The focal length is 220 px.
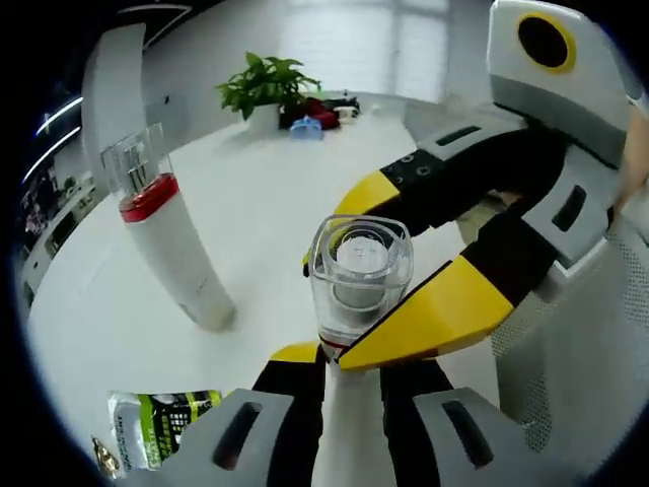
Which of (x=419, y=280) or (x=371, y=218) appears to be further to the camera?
(x=419, y=280)

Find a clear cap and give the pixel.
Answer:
[360, 265]

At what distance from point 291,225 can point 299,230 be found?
0.016 metres

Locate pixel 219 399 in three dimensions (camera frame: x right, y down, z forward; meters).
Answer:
(-0.093, 0.110, 0.109)

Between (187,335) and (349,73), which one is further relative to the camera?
(349,73)

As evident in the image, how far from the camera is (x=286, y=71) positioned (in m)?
0.577

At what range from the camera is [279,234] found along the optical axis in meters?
0.255

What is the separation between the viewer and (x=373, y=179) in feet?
0.273

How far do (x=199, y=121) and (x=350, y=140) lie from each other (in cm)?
243.9

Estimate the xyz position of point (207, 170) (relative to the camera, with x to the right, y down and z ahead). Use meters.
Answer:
(-0.353, -0.201, 0.436)

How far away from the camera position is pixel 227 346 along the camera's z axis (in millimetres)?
145

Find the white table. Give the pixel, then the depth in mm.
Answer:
(264, 194), 332 mm

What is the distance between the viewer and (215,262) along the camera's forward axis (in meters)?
0.215

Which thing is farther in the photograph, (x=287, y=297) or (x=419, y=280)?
(x=419, y=280)

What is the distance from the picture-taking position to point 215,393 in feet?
0.366

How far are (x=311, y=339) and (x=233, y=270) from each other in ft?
0.382

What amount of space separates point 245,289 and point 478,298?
197 mm

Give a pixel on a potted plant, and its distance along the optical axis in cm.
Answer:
[265,83], 53.8 cm

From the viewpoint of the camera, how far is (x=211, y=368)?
0.128m

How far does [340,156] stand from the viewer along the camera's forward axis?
0.483 m
